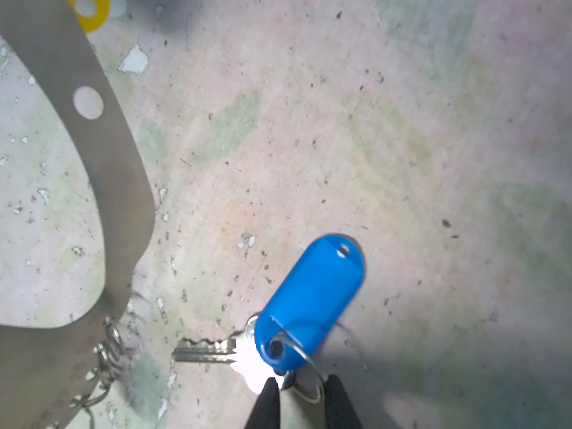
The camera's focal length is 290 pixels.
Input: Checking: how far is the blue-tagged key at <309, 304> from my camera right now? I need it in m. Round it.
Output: 0.09
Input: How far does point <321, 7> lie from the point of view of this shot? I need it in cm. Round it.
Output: 11
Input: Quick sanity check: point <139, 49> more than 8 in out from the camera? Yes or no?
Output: no
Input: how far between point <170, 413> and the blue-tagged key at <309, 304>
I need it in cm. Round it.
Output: 8
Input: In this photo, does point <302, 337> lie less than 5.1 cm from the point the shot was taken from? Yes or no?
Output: no
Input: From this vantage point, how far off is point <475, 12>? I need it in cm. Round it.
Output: 9
